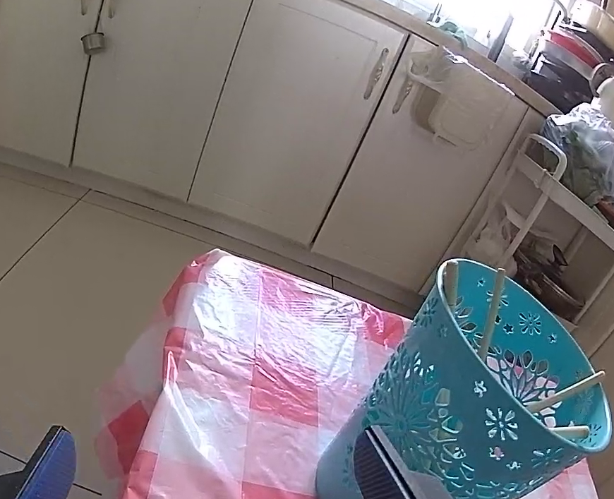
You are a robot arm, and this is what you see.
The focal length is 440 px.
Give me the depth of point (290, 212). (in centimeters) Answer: about 119.8 centimeters
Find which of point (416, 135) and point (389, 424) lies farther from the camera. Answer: point (416, 135)
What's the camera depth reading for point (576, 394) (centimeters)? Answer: about 21.7 centimeters
